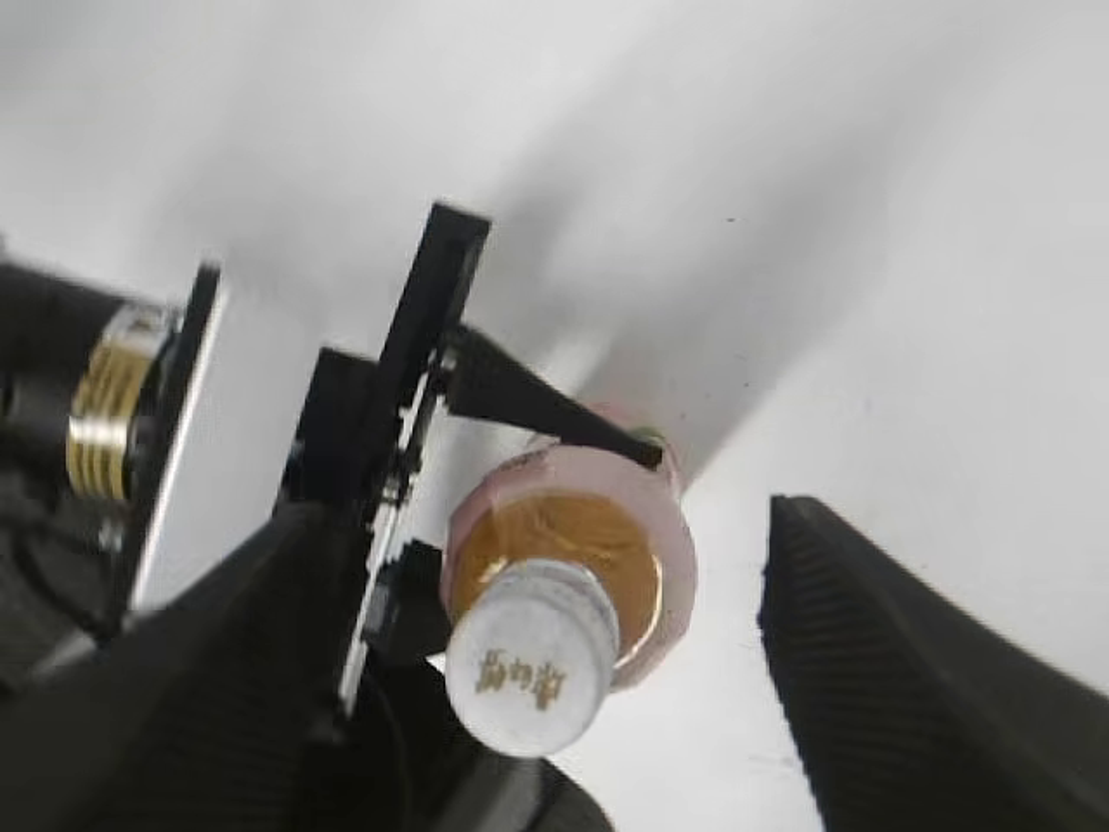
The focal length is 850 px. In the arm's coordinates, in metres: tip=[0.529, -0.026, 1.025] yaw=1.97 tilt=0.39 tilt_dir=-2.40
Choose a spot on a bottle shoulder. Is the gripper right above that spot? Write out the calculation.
Bottle shoulder: at (590, 545)
Where the gripper would land: (592, 469)
Error right in the image ≈ 0.000 m
Error up in the image ≈ -0.014 m
Image right, in the arm's axes = (cos(yaw), sin(yaw)) = (cos(1.97), sin(1.97)) = (-0.389, 0.921)
Image up, in the arm's axes = (-sin(yaw), cos(yaw)) = (-0.921, -0.389)
Move = error right × image right + error up × image up = 0.000 × (-0.389, 0.921) + (-0.014) × (-0.921, -0.389) = (0.013, 0.005) m
Target = tip + move = (0.529, -0.026) + (0.013, 0.005) = (0.542, -0.021) m
Length of the move = √(0.013² + 0.005²) = 0.014 m
Lined up (within 0.02 m)? 0.014 < 0.02, so yes
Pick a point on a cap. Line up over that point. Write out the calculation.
Cap: at (529, 671)
Where the gripper would land: (592, 469)
Error right in the image ≈ -0.008 m
Error up in the image ≈ -0.026 m
Image right, in the arm's axes = (cos(yaw), sin(yaw)) = (cos(1.97), sin(1.97)) = (-0.389, 0.921)
Image up, in the arm's axes = (-sin(yaw), cos(yaw)) = (-0.921, -0.389)
Move = error right × image right + error up × image up = -0.008 × (-0.389, 0.921) + (-0.026) × (-0.921, -0.389) = (0.027, 0.003) m
Target = tip + move = (0.529, -0.026) + (0.027, 0.003) = (0.556, -0.023) m
Length of the move = √(0.027² + 0.003²) = 0.027 m
Lined up already (within 0.02 m)? 0.027 ≥ 0.02, so no
